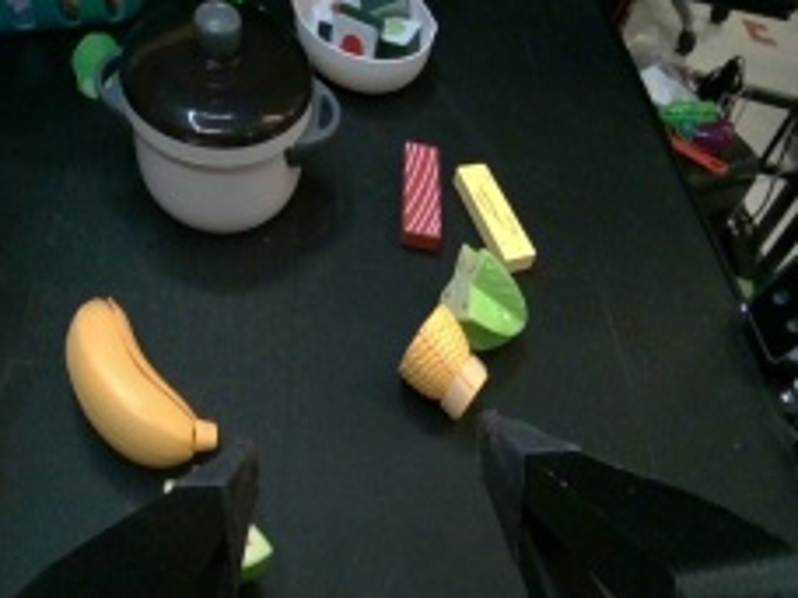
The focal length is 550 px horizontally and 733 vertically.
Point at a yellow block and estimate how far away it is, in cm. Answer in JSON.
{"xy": [491, 218], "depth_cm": 37.4}
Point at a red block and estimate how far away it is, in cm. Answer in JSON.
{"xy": [418, 197], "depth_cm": 37.6}
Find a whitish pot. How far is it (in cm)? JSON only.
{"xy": [222, 155], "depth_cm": 30.2}
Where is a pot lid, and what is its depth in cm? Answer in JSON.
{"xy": [222, 71], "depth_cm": 30.8}
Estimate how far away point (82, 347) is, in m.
0.261
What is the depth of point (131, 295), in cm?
31.4
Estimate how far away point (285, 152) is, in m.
0.323
